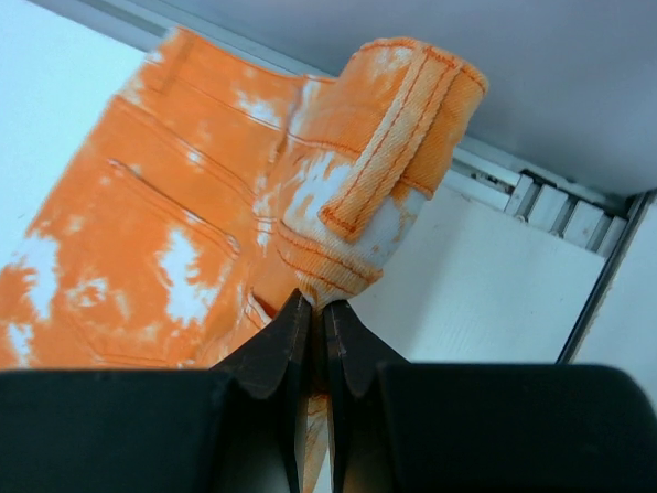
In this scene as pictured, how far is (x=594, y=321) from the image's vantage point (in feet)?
1.051

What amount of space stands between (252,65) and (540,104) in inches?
8.43

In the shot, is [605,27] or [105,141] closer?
[605,27]

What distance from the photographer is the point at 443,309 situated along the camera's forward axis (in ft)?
1.113

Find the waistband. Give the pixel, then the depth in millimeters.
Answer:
[392,152], 124 millimeters

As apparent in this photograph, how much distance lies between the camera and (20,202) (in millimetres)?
379

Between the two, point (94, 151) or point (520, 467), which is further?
point (94, 151)

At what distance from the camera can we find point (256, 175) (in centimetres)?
34.2

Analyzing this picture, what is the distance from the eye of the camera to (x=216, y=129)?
35.0cm

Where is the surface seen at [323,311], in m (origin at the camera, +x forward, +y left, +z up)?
(0.125, 0.001, -0.019)

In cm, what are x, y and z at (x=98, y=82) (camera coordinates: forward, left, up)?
(37.4, 20.4, 14.6)

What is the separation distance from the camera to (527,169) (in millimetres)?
352

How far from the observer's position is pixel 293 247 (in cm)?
13.6

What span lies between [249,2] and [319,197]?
23.7cm

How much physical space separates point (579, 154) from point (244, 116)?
248mm

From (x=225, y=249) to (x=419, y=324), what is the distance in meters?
0.162

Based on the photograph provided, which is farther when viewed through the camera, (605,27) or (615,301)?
(615,301)

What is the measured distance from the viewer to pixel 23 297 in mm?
360
